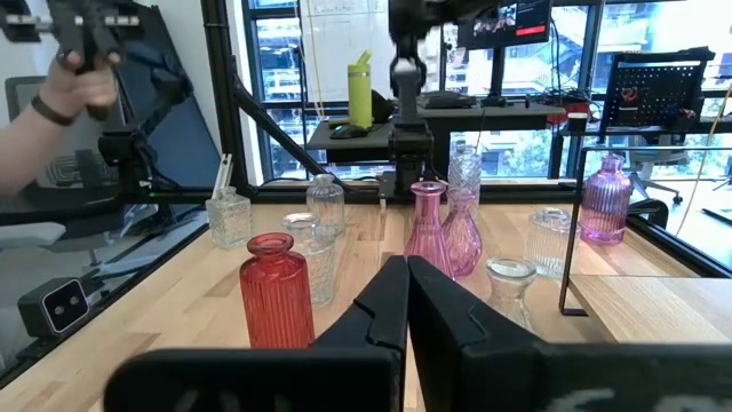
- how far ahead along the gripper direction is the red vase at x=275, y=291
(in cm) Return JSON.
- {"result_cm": 13.8}
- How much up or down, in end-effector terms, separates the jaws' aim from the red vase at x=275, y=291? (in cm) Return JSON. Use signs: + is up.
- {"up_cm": -9.8}
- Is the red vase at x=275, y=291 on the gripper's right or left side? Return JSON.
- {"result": "left"}
